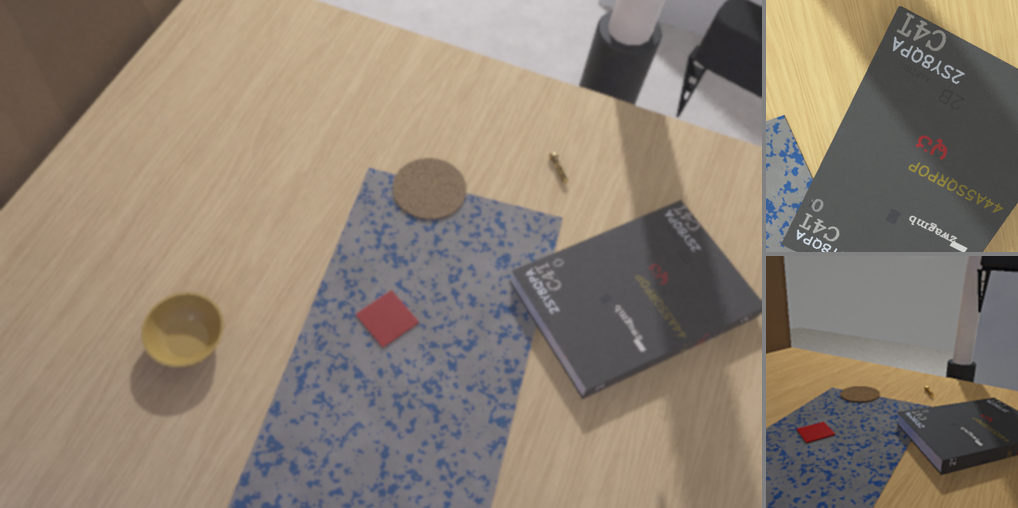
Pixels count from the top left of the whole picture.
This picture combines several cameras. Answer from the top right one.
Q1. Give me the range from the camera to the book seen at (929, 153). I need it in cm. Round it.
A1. 31 cm

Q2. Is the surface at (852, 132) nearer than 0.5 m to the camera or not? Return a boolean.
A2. true

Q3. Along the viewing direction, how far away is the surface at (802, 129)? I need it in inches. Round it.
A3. 14 in

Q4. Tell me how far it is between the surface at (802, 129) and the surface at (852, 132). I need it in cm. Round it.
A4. 6 cm

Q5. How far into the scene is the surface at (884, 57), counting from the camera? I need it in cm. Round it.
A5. 29 cm

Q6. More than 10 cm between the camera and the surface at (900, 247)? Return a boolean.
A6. true

